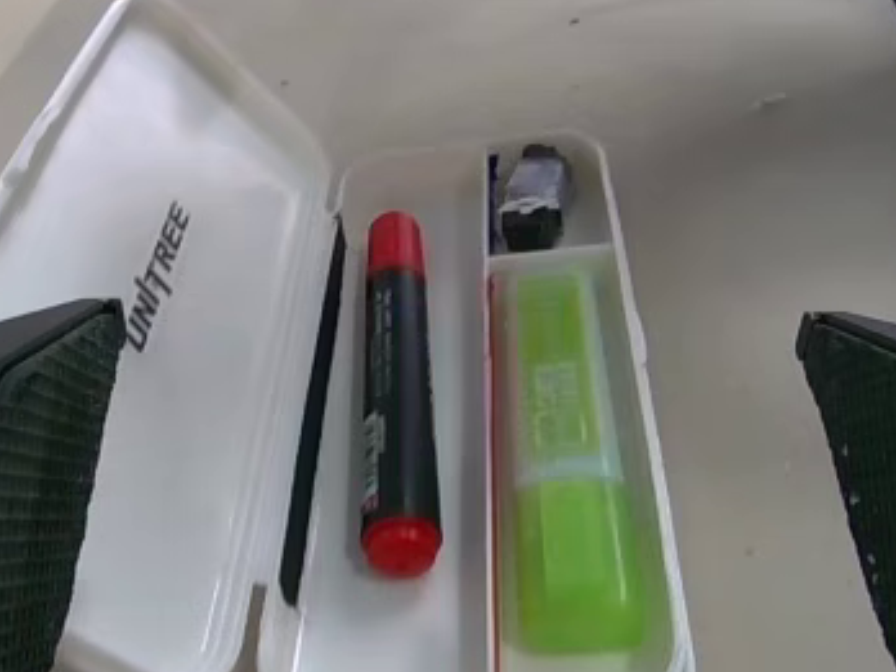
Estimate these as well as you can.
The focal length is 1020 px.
the red marker at (400, 390) physical width - 1.6 cm
line length the red marker at (400, 390) to the green marker at (572, 464) - 4.6 cm
the red marker at (400, 390) depth estimate - 24.5 cm
